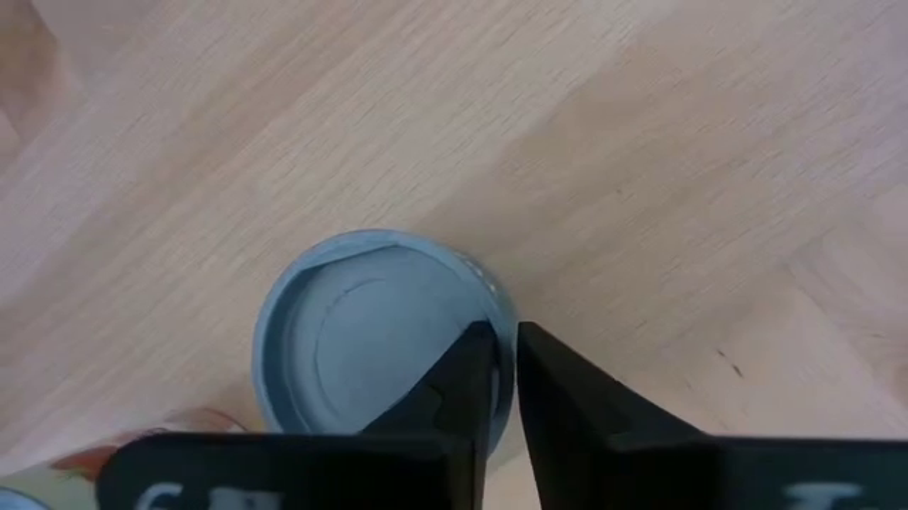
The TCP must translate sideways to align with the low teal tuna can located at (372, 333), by 31 mm to the left.
